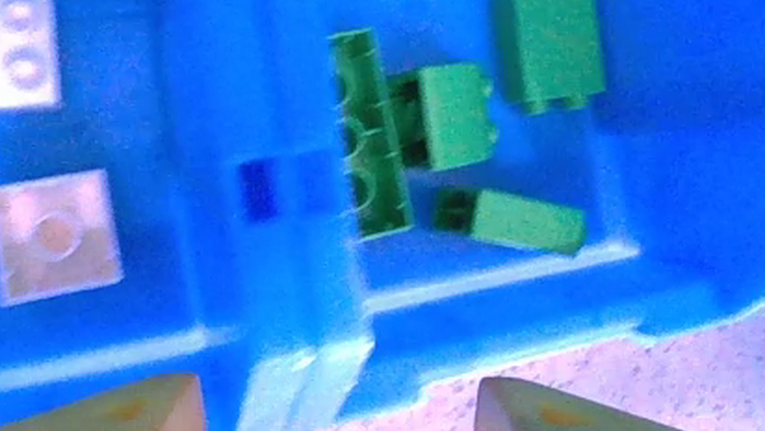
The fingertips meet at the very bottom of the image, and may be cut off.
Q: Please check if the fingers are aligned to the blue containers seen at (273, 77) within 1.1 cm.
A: no
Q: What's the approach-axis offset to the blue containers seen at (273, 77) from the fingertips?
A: 5.3 cm
